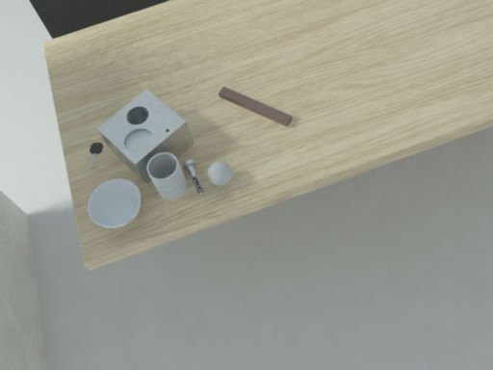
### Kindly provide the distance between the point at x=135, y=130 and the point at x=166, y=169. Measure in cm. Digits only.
8.6

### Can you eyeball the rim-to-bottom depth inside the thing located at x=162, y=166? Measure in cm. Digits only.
6.8

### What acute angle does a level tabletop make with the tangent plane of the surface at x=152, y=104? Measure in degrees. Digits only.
1

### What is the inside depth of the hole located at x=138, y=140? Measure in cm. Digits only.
0.7

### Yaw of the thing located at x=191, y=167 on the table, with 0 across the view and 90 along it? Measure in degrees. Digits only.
67

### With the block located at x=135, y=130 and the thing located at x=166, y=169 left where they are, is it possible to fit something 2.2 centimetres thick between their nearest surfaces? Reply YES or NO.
NO

